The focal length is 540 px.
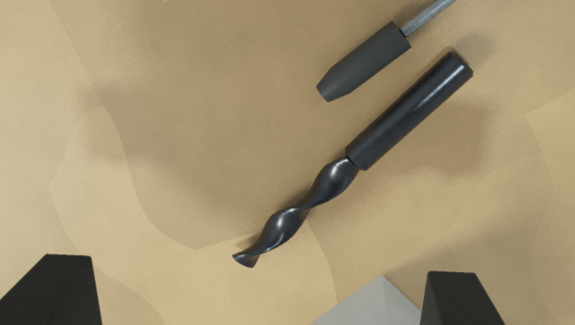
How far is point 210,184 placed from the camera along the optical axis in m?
0.191

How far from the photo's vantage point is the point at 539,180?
0.182 meters

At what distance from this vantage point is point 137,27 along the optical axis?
0.168 meters

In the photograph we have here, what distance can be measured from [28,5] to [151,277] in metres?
0.106

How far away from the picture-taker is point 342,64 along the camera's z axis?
0.528ft

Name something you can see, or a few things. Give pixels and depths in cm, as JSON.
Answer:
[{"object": "plug", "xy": [377, 51], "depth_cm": 15.6}]

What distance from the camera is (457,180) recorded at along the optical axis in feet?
0.604

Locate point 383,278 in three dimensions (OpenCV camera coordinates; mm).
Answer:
(36, 43, 202)

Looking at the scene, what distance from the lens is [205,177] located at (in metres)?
0.190

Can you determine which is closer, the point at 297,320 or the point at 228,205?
the point at 228,205

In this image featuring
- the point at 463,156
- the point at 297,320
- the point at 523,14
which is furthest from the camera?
the point at 297,320

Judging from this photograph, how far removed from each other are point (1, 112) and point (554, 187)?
0.189 meters

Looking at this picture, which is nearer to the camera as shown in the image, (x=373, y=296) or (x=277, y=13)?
(x=277, y=13)

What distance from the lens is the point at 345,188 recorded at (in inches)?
7.08

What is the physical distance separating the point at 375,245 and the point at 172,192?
7.6 cm

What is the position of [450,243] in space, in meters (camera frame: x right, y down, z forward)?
(0.059, 0.029, 0.195)

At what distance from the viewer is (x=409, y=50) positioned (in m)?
0.165

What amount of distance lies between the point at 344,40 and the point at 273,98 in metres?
0.029
